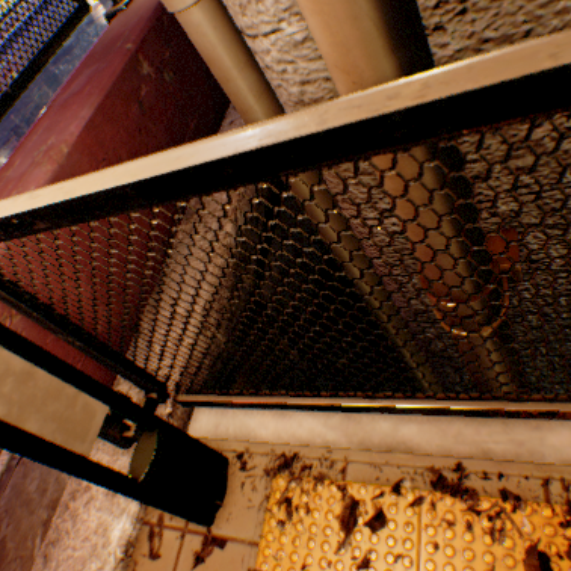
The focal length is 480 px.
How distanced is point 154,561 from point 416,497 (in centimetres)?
94

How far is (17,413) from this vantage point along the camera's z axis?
1141 millimetres

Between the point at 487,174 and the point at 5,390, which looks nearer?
the point at 487,174

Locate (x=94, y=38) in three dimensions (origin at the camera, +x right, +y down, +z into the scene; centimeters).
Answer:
(-334, -433, 807)

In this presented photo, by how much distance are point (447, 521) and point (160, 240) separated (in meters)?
1.86

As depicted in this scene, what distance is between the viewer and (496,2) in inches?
43.4

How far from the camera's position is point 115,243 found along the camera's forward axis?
231 centimetres

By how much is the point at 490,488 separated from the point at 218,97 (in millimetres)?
2757

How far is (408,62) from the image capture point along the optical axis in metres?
0.91

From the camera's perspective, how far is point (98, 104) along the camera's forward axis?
7.47ft

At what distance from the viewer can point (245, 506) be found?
170cm

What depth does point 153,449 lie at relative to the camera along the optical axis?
1487 mm

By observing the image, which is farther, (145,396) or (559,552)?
(145,396)

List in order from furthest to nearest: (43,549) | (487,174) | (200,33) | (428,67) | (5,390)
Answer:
1. (43,549)
2. (200,33)
3. (5,390)
4. (428,67)
5. (487,174)

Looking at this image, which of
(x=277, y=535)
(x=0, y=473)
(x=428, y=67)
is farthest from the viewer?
(x=0, y=473)

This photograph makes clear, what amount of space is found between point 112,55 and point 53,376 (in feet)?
6.76

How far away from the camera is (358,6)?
32.0 inches

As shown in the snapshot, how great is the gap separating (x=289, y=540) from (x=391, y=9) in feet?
4.86

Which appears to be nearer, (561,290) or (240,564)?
(240,564)

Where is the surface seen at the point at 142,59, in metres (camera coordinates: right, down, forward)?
(-0.79, -1.25, 2.56)

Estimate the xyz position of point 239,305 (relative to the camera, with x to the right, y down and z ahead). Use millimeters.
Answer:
(-243, 95, 2526)

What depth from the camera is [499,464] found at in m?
1.42

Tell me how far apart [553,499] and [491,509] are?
0.16 meters
